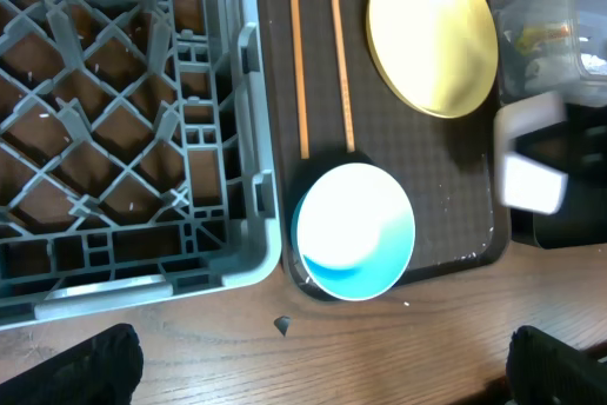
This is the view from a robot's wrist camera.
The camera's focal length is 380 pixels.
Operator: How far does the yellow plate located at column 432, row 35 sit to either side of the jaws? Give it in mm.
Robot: 129 millimetres to the right.
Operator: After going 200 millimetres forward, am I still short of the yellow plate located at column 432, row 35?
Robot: Yes.
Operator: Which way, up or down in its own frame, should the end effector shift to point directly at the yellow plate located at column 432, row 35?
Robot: Up.
